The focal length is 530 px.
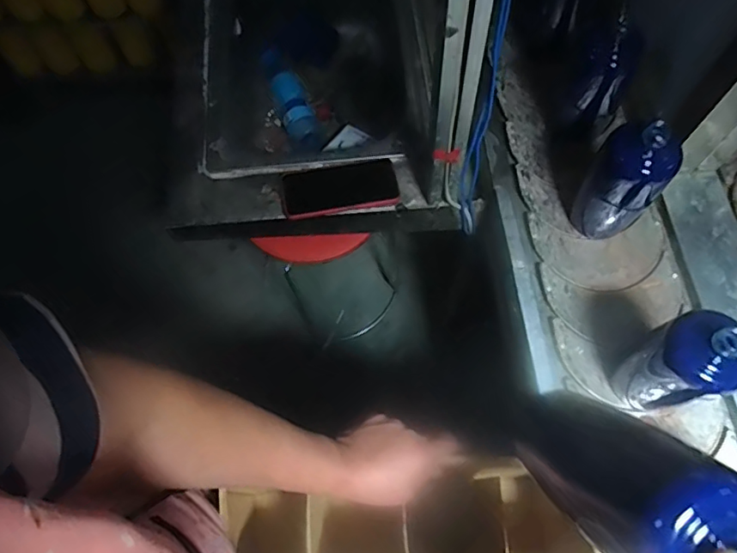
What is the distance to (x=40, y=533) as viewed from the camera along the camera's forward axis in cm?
18.3

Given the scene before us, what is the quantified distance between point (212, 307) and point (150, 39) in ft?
2.52

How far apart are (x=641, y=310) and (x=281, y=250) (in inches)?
23.74

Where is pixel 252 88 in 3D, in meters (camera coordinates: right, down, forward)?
(-0.221, -0.359, 1.016)

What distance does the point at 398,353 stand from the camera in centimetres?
137.3

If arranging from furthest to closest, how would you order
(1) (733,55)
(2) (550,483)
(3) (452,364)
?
(3) (452,364) → (1) (733,55) → (2) (550,483)

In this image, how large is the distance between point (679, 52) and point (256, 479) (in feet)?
2.23

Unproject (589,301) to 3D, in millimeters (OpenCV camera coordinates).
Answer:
(286, 33, 687)

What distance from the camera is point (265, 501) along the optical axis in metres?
0.70

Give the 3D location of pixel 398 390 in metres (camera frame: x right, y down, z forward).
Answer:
(0.078, 0.289, 1.350)

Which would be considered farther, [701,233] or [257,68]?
[257,68]

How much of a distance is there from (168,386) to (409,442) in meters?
0.25

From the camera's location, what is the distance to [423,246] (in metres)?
1.35

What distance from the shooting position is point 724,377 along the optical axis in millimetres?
499

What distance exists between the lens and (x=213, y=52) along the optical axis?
86.1 centimetres

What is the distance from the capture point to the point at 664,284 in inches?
27.15

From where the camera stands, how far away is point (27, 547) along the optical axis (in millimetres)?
177

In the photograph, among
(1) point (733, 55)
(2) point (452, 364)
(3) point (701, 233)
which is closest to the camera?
(1) point (733, 55)

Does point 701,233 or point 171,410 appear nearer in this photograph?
point 171,410

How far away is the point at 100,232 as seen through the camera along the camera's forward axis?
1.35m

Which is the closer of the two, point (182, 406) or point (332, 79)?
point (182, 406)

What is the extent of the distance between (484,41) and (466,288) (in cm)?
85.7

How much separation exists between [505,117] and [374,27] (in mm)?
359
